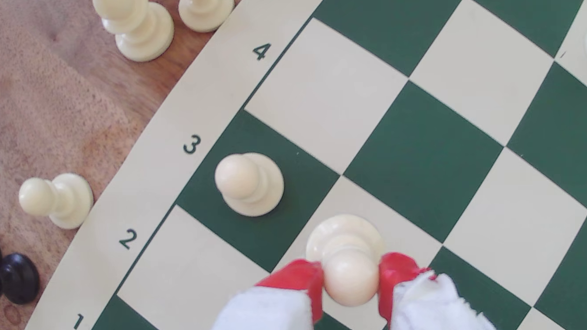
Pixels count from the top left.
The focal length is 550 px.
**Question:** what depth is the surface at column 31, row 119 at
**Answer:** The depth is 174 mm.

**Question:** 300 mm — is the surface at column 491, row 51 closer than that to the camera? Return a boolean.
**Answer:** True

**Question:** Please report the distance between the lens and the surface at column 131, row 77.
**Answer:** That's 172 mm.

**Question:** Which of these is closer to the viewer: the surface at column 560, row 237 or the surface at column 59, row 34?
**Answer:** Closer: the surface at column 560, row 237

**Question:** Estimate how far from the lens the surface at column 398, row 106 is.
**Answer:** I'd say 163 mm.

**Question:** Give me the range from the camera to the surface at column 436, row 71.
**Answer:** Its depth is about 164 mm.

